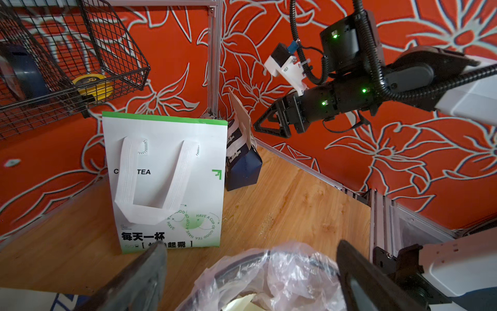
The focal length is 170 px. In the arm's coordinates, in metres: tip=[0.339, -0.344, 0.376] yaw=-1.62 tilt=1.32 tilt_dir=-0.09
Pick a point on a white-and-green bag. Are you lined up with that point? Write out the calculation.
White-and-green bag: at (166, 153)
Spot straight below the gripper: (233, 298)
Error right in the image ≈ -0.130 m
Error up in the image ≈ 0.188 m
Image right, in the arm's axes = (cos(yaw), sin(yaw)) = (cos(-1.62), sin(-1.62)) = (-0.049, -0.999)
Image up, in the arm's axes = (-sin(yaw), cos(yaw)) = (0.999, -0.049)
Move = error right × image right + error up × image up = -0.130 × (-0.049, -0.999) + 0.188 × (0.999, -0.049) = (0.194, 0.121) m
New position = tip + move = (0.339, -0.344) + (0.194, 0.121) = (0.533, -0.223) m
Length of the move = √(0.194² + 0.121²) = 0.229 m
Lined up (within 0.02 m)? 0.229 ≥ 0.02, so no
